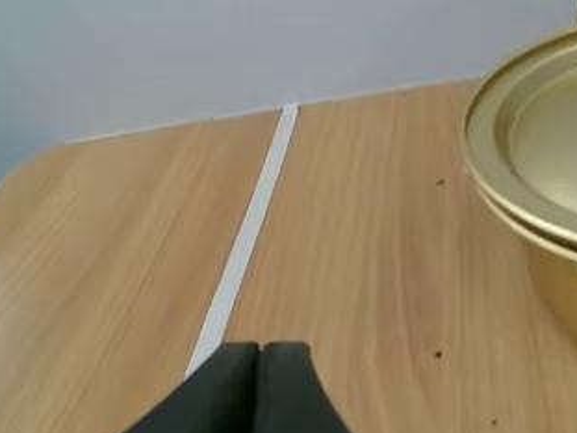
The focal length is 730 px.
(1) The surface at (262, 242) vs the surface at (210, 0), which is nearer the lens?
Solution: surface at (262, 242)
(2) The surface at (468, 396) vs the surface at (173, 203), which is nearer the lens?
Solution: surface at (468, 396)
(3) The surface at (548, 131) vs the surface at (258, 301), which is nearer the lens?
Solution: surface at (548, 131)
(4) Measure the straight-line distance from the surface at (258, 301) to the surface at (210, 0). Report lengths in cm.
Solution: 22.4
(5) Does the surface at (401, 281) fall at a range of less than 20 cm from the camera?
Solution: No.
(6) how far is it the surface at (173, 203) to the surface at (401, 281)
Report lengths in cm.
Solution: 17.4
